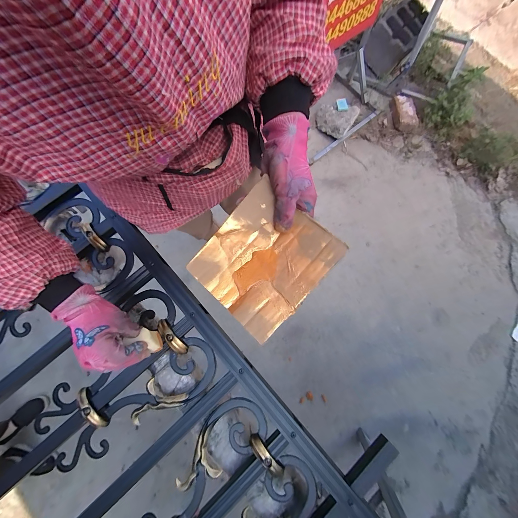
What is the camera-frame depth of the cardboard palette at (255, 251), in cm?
27.4
